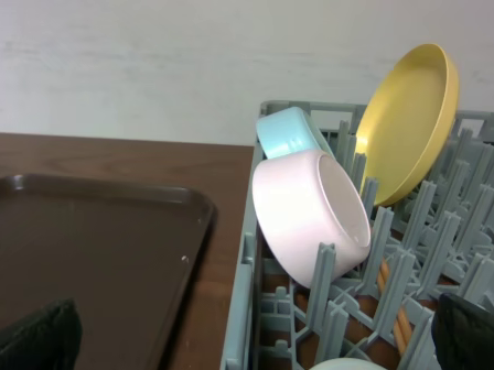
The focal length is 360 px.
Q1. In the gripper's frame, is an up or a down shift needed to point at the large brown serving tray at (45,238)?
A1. It's down.

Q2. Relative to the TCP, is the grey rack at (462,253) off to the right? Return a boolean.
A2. True

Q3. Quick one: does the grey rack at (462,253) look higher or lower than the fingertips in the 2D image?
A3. The grey rack at (462,253) is higher in the 2D image.

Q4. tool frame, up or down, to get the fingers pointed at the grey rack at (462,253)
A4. Go down.

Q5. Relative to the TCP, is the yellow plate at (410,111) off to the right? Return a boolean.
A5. True

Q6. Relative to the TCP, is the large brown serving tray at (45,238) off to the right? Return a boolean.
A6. False

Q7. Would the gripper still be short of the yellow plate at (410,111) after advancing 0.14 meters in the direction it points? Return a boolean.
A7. True

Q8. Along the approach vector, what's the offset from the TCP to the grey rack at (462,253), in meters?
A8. 0.23 meters or so.

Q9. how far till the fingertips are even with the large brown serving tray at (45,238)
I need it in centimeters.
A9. I'd say 26 centimeters.

